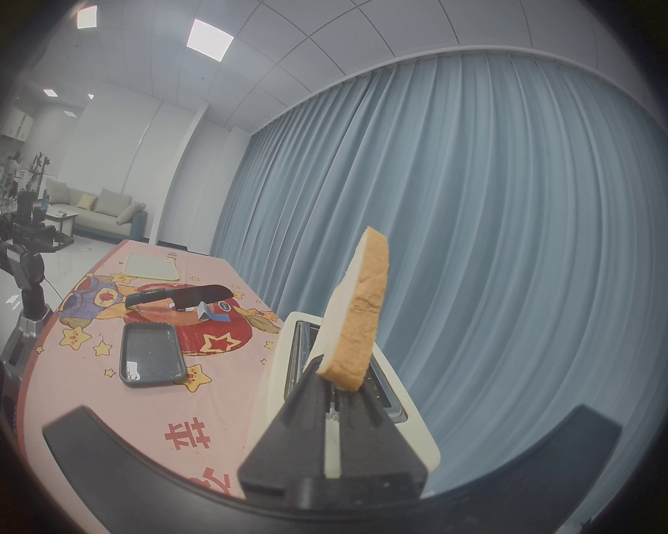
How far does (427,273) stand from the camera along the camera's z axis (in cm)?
71.8

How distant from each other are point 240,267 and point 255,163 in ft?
5.65

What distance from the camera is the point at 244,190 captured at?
253.6cm

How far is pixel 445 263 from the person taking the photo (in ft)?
2.27

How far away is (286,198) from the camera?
1592 millimetres

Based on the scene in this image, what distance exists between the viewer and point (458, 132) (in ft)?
2.16

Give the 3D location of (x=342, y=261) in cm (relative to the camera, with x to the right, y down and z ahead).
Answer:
(5.1, -2.8, 107.2)

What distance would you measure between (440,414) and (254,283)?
1.78 metres

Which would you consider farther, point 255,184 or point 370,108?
point 255,184

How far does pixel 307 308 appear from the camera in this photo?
3.866 feet

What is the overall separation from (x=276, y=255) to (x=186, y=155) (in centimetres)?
328.3

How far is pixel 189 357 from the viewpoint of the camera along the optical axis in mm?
247

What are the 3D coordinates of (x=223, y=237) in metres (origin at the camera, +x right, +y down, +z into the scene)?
(-1.934, -0.503, 2.840)

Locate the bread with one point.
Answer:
(354, 313)

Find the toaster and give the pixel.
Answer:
[285, 390]

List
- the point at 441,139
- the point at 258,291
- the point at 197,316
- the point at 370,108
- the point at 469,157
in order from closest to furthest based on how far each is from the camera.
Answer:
the point at 197,316, the point at 469,157, the point at 441,139, the point at 370,108, the point at 258,291

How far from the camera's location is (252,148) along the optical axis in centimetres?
287.5

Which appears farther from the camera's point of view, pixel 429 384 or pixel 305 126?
pixel 305 126

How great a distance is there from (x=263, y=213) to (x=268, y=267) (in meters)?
0.71
